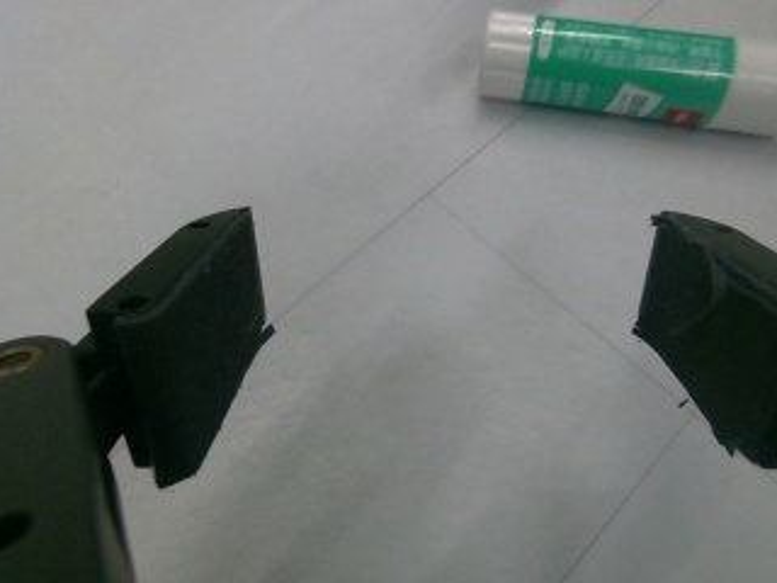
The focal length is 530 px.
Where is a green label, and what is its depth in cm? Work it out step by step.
Pixel: (651, 74)
Edges: (529, 61), (729, 83)
Size in pixels = √((729 - 529)² + (83 - 61)²) = 201 px
True size ≈ 5.6 cm
Distance from the camera = focal length · true size / size in pixels = 530 · 5.6 / 201 = 14.8 cm
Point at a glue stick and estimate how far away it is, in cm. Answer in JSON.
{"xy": [712, 81], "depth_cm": 14.7}
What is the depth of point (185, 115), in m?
0.17
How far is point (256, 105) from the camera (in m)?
0.17
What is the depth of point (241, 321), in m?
0.10
